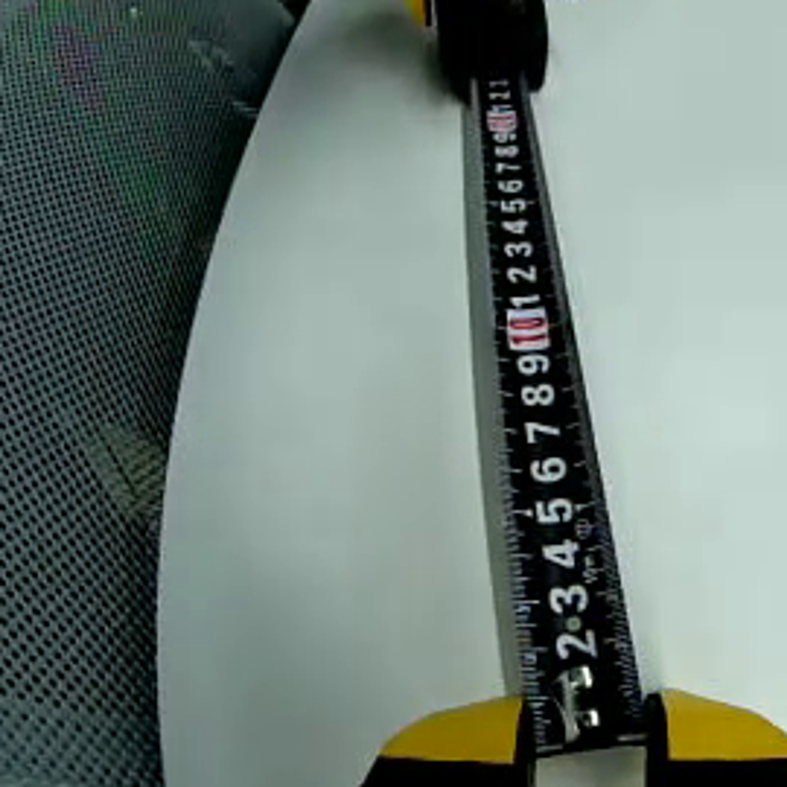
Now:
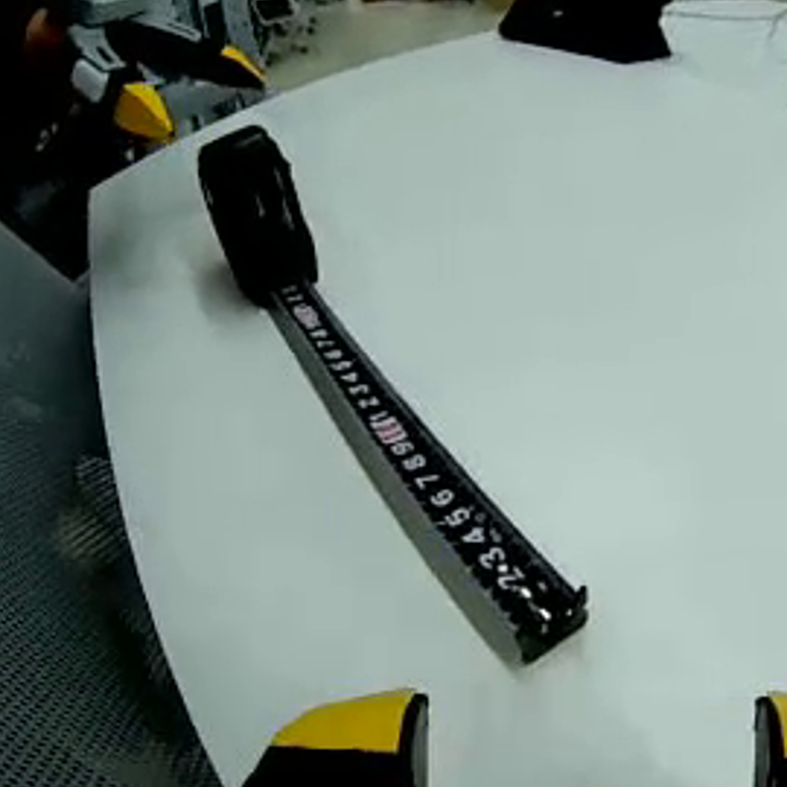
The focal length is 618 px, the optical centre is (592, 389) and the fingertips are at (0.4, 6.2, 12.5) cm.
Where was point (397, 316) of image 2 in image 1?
[603, 147]
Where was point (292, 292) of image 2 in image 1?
[500, 88]
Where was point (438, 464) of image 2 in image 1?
[566, 403]
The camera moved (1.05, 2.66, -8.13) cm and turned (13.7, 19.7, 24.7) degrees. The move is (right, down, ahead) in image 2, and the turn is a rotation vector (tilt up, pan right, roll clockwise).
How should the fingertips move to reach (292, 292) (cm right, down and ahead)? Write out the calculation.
Same point in image 1: (500, 88)
Lens distortion: too large to triangulate
Depth ~ 29.2 cm
Right of the camera ~ -15.6 cm
Down from the camera ~ -5.0 cm
From the fingertips = (right, down, depth) - fingertips = (-15.6, -5.0, 29.2) - (0.4, 6.2, 12.5) = (-16.0, -11.2, 16.7) cm
Between the fingers? no
